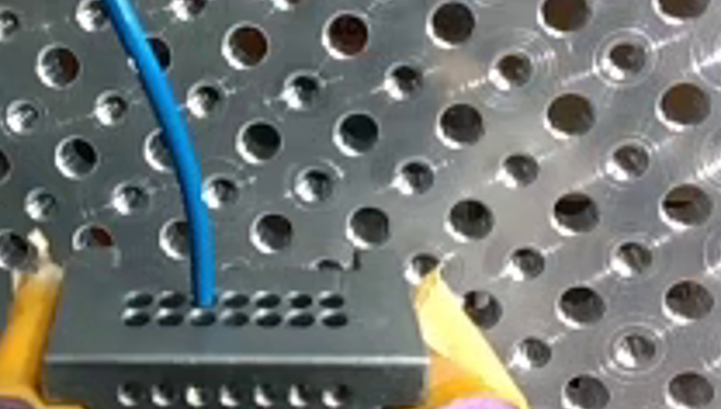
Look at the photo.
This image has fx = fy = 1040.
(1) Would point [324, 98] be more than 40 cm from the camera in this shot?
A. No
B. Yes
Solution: A. No
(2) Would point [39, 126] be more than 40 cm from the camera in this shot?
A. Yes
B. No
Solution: B. No
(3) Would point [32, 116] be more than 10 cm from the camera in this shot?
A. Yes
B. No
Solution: A. Yes
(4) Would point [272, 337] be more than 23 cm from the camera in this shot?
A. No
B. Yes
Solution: A. No
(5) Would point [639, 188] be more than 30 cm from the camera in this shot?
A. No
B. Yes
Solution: A. No
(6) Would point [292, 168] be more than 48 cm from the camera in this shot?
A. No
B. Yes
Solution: A. No
